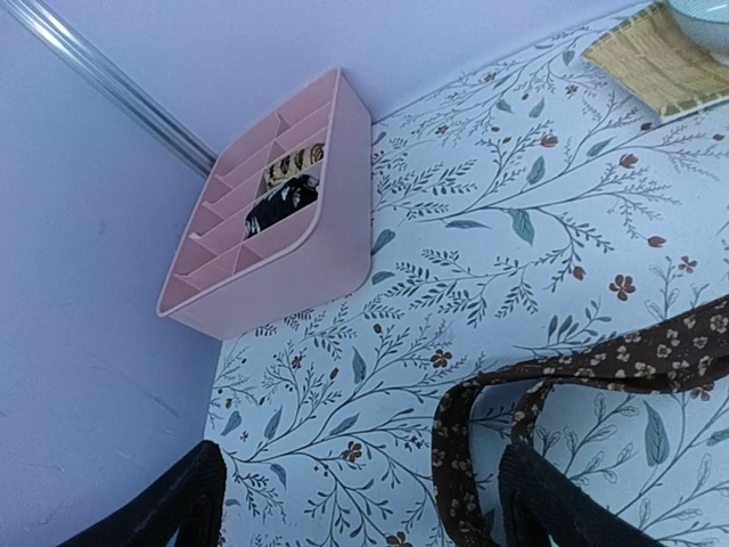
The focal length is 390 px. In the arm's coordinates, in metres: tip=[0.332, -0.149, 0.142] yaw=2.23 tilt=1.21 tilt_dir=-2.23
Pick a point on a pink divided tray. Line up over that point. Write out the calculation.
Pink divided tray: at (231, 284)
Spot straight below the gripper: (500, 492)
Offset right in the image: about -0.173 m
Offset up in the image: about 0.171 m
Image right, in the arm's axes = (cos(yaw), sin(yaw)) = (cos(2.23), sin(2.23)) = (-0.612, 0.790)
Image up, in the arm's axes = (-sin(yaw), cos(yaw)) = (-0.790, -0.612)
Move = offset right * image right + offset up * image up = -0.173 * (-0.612, 0.790) + 0.171 * (-0.790, -0.612) = (-0.029, -0.241) m
New position = tip + move = (0.332, -0.149) + (-0.029, -0.241) = (0.303, -0.390) m
Length of the move = sqrt((-0.029)^2 + (-0.241)^2) = 0.243 m
Lined up before moving (within 0.02 m)? 0.243 >= 0.02, so no
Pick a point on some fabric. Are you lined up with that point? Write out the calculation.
Fabric: at (669, 365)
Spot straight below the gripper: (500, 492)
Offset right in the image: about 0.105 m
Offset up in the image: about 0.035 m
Image right, in the arm's axes = (cos(yaw), sin(yaw)) = (cos(2.23), sin(2.23)) = (-0.612, 0.790)
Image up, in the arm's axes = (-sin(yaw), cos(yaw)) = (-0.790, -0.612)
Move = offset right * image right + offset up * image up = 0.105 * (-0.612, 0.790) + 0.035 * (-0.790, -0.612) = (-0.092, 0.062) m
New position = tip + move = (0.332, -0.149) + (-0.092, 0.062) = (0.240, -0.087) m
Length of the move = sqrt((-0.092)^2 + 0.062^2) = 0.111 m
Lined up (within 0.02 m)? 0.111 >= 0.02, so no
